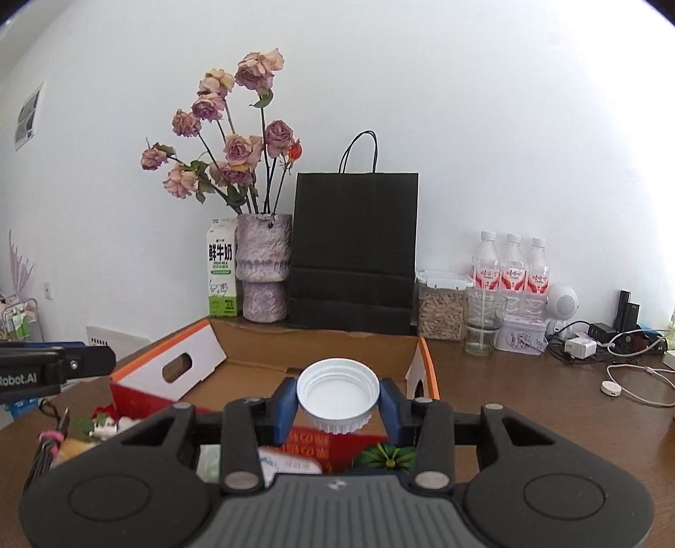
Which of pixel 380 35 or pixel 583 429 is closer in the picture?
pixel 583 429

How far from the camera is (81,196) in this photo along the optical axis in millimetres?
959

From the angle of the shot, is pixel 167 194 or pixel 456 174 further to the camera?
pixel 167 194

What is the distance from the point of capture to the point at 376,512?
4.3cm

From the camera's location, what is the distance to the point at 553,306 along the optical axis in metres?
0.59

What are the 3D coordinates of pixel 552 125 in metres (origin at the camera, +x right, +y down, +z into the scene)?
(0.501, -0.367, 0.585)

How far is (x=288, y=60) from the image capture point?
709 mm

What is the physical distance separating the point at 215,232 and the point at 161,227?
0.958 feet

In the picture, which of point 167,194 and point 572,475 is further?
point 167,194

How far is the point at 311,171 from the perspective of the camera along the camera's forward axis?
2.420 ft

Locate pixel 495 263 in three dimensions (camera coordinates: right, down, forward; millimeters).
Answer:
(334, -28, 630)

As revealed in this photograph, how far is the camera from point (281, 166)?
71.5 cm

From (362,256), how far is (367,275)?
0.126 feet

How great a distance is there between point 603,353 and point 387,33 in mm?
895

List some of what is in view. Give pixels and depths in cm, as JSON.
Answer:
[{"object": "black paper bag", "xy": [354, 247], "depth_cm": 63.2}]

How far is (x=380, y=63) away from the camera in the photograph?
0.66m

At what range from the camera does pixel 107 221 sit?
931 mm

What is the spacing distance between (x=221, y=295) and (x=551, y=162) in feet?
2.75
